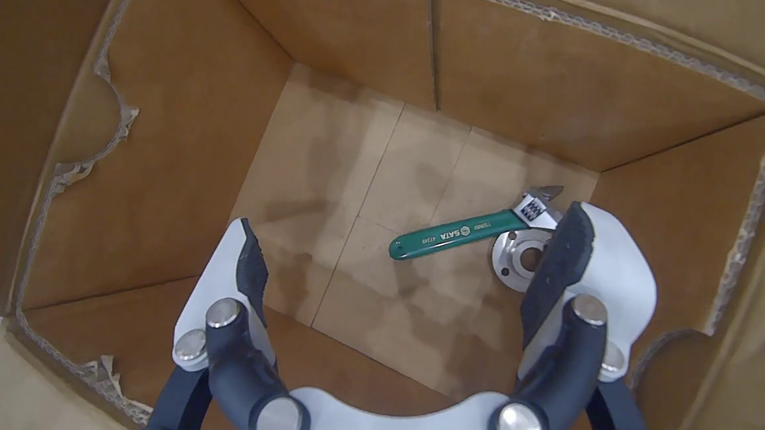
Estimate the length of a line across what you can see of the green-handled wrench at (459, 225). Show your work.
True span ≈ 12.9 cm
Opposite edges: (394, 239), (550, 207)
Span in the image = sqrt((550 - 394)^2 + (239 - 207)^2) = 159 px
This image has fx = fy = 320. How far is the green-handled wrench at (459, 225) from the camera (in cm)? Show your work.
Depth = focal length * true span / span in the image = 320 * 12.9 / 159 = 26.0 cm
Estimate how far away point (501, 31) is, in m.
0.137
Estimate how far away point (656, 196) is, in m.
0.163
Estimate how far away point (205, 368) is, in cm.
8.2
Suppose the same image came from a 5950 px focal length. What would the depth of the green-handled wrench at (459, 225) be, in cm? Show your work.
Depth = focal length * true span / span in the image = 5950 * 12.9 / 159 = 482.7 cm
